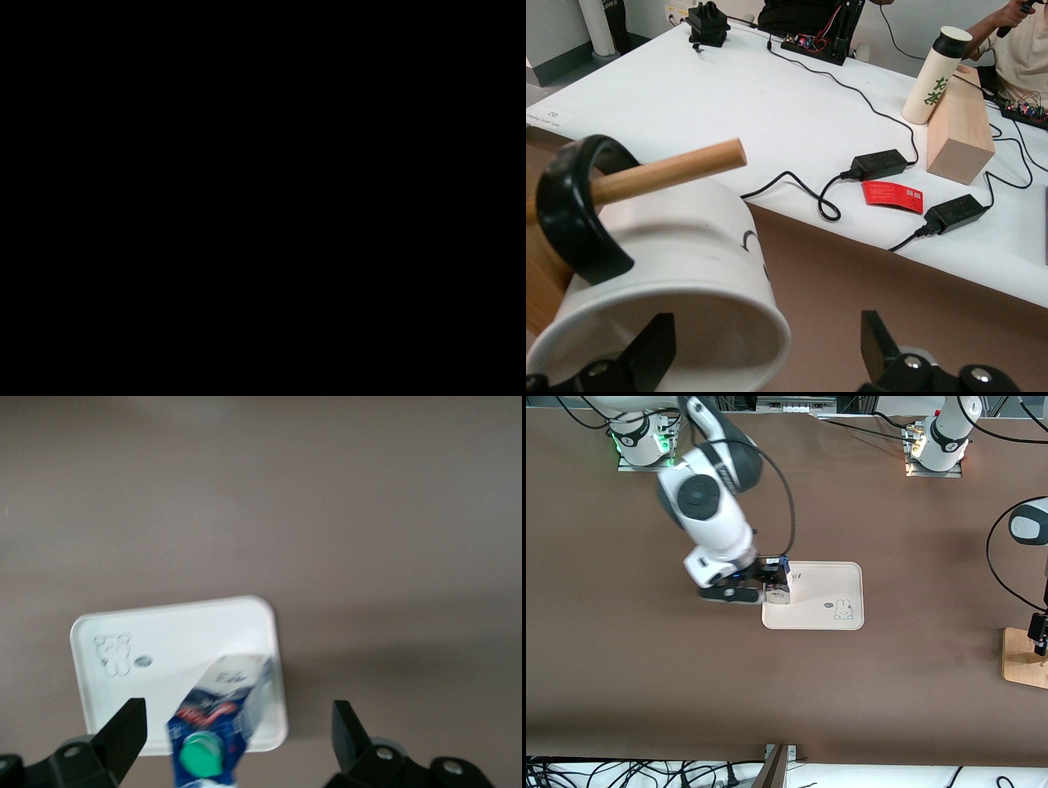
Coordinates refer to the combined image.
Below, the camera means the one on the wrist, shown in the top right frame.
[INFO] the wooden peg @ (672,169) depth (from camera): 4.1 in
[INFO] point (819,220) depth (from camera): 21.5 in
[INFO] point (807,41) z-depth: 39.4 in
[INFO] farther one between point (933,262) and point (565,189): point (933,262)
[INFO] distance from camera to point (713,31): 35.6 in
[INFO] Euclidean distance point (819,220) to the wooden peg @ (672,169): 17.8 in
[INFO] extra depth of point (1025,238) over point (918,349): 7.5 in
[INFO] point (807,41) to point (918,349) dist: 36.3 in
